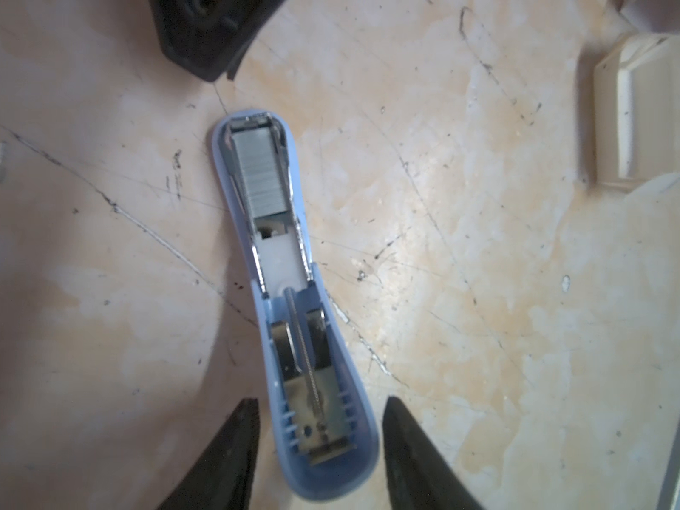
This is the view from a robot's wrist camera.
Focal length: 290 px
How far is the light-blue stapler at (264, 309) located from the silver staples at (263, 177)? Around 4.3 centimetres, point to point.
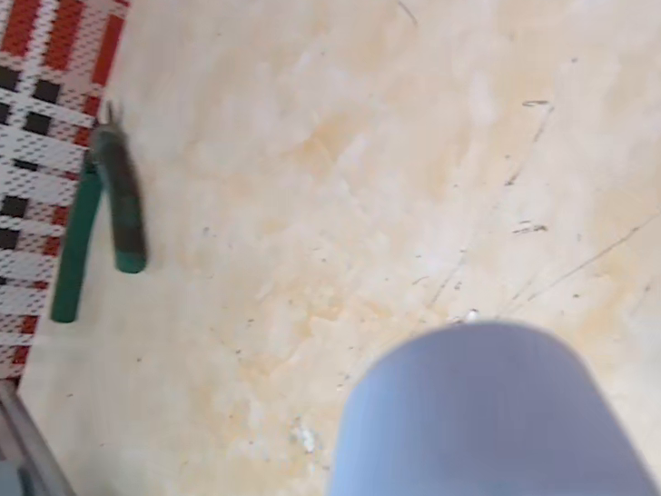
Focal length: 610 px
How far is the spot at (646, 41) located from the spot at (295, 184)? Around 21.8 centimetres, point to point.
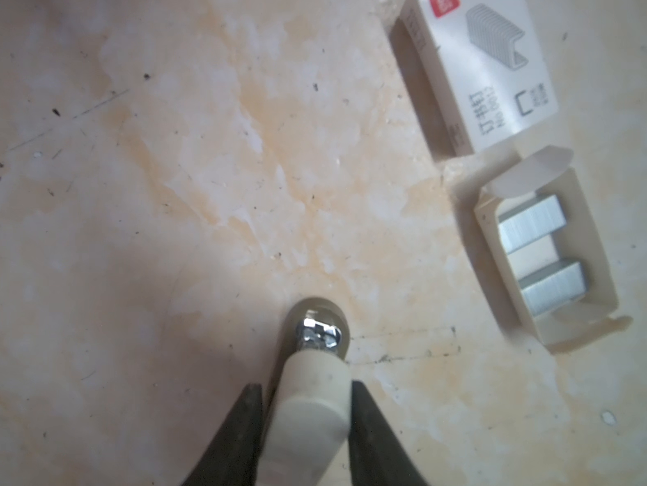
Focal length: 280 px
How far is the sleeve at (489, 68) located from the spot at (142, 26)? Around 12.6 centimetres, point to point.
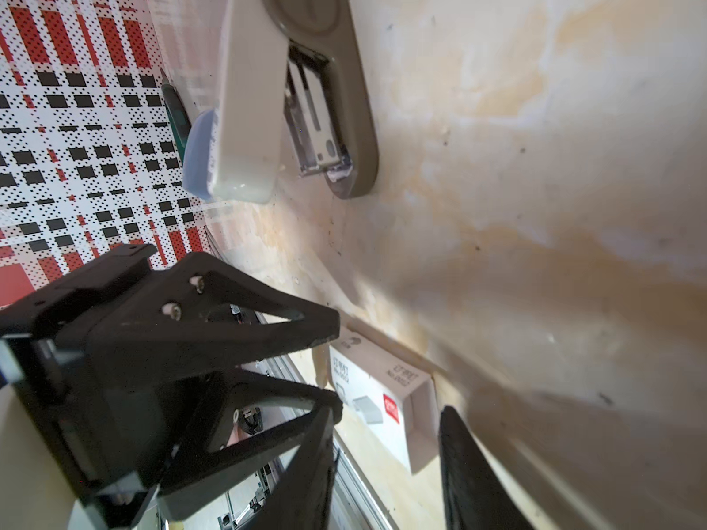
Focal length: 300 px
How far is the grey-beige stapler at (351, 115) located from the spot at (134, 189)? Around 71.4 centimetres, point to point.
